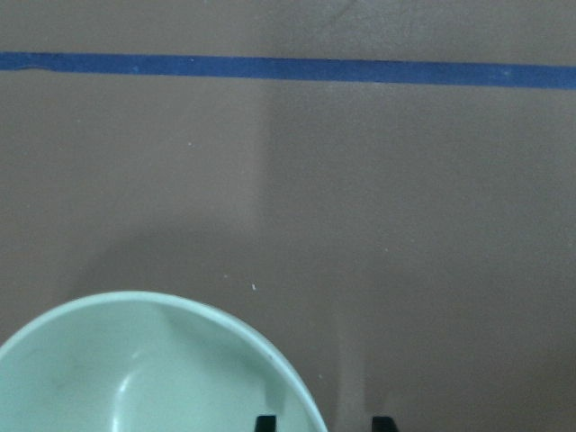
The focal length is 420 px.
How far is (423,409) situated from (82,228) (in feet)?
0.569

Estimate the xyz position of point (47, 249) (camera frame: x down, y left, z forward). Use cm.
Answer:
(1.7, 11.7, 20.1)

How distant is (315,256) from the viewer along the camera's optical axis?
7.19 inches

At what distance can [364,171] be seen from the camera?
0.182m

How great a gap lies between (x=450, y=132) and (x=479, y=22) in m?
0.050

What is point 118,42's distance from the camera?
20.3 centimetres

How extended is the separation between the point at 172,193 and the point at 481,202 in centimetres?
13.6

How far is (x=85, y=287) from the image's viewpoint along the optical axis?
19.6 cm

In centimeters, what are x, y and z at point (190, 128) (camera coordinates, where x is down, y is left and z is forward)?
(-4.1, 4.6, 19.5)

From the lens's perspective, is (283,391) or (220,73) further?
(220,73)

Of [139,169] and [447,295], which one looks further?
[139,169]

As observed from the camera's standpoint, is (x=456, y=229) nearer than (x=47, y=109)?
Yes

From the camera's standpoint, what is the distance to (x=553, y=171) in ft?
0.563

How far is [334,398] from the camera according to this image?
0.177 m

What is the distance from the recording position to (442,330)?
0.568 feet

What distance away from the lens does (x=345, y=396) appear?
0.176 m

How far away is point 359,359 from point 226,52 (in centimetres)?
15.1

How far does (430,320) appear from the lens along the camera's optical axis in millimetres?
174

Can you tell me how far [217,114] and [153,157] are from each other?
0.037 metres

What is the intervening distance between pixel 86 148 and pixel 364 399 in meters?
0.172

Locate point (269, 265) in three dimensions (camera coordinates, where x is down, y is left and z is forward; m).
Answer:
(0.022, 0.009, 0.185)
